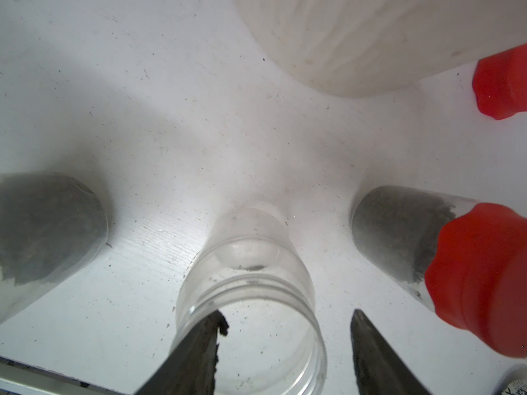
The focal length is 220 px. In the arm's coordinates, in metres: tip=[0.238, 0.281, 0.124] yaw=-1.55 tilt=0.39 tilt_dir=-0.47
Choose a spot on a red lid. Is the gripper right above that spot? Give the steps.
Red lid: at (509, 273)
Where the gripper would land: (261, 238)
Gap right in the picture: about 0.094 m
Gap up in the picture: about 0.020 m (measured parallel to the ground, though from here the point appears below the landing spot)
Picture right, in the arm's axes = (cos(yaw), sin(yaw)) = (cos(-1.55), sin(-1.55)) = (0.021, -1.000)
Picture up, in the arm's axes = (-sin(yaw), cos(yaw)) = (1.000, 0.021)
Move = gap right * picture right + gap up * picture up = 0.094 * (0.021, -1.000) + 0.020 * (1.000, 0.021) = (0.022, -0.094) m
Goal = tip + move = (0.238, 0.281) + (0.022, -0.094) = (0.260, 0.187) m
Distance to move = sqrt(0.022^2 + (-0.094)^2) = 0.097 m
Lined up (within 0.02 m)? 0.097 >= 0.02, so no
